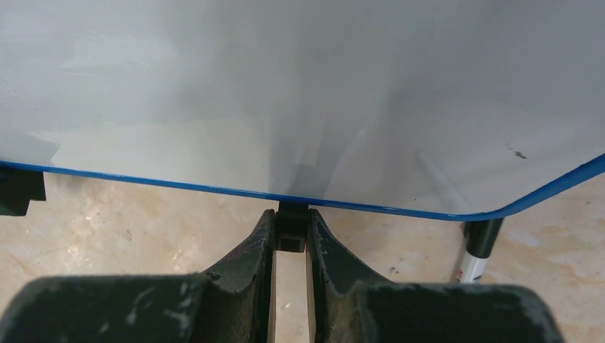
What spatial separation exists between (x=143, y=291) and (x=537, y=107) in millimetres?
111

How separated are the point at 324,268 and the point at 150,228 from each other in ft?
0.462

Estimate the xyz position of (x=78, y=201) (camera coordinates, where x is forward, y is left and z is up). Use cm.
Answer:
(18.3, 13.5, -1.6)

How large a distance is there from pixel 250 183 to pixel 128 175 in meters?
0.057

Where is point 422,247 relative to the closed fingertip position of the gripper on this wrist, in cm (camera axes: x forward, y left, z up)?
(1.0, -6.6, -1.8)

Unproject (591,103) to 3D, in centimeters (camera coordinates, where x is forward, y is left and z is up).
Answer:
(8.9, -8.5, 2.0)

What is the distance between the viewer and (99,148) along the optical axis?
0.127 m

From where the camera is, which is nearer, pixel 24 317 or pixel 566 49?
pixel 24 317

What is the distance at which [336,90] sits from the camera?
9.3cm

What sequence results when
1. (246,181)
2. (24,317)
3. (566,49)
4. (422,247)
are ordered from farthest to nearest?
(422,247) → (246,181) → (566,49) → (24,317)

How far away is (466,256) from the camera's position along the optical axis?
15.2cm

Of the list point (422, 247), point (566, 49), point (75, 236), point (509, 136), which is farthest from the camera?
point (75, 236)

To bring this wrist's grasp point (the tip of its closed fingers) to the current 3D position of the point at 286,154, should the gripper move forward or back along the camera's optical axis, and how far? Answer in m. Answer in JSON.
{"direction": "back", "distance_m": 0.032}

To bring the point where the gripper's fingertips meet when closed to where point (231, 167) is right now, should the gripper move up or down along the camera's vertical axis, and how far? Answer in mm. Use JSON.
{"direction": "up", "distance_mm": 23}

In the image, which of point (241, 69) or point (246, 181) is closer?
point (241, 69)

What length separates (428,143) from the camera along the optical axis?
0.351ft

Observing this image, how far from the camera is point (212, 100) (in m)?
0.099

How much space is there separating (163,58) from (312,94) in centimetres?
4.4

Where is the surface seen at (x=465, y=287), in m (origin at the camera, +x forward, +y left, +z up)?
(0.034, -0.018, -0.013)

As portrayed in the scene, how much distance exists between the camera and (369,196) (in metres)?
0.133

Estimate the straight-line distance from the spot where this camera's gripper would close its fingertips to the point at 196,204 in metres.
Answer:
0.060

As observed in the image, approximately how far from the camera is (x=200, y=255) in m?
0.182

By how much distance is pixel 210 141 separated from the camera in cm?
11.5

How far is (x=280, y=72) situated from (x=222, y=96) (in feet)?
0.070

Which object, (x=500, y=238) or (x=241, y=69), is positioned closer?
(x=241, y=69)

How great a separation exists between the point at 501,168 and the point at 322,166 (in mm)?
67

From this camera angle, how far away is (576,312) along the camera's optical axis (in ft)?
0.517
